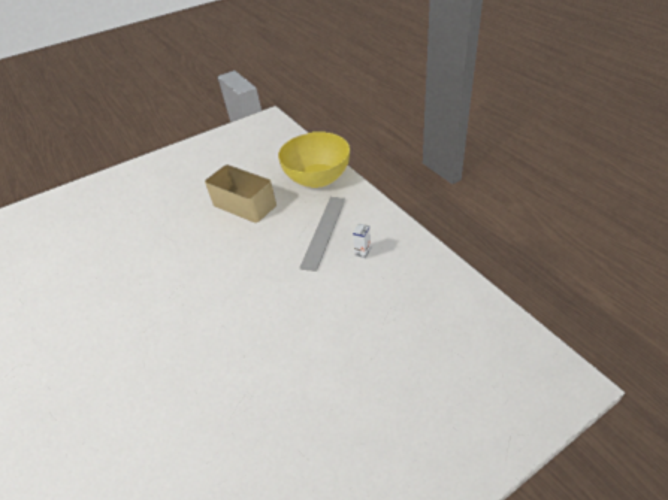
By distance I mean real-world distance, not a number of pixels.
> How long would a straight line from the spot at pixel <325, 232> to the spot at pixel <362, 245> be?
0.114 m.
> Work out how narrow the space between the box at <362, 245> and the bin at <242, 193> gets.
0.236 m.
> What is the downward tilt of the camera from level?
44 deg.
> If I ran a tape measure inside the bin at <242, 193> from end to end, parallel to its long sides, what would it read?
0.133 m.
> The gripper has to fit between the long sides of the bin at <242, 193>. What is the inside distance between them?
0.073 m.
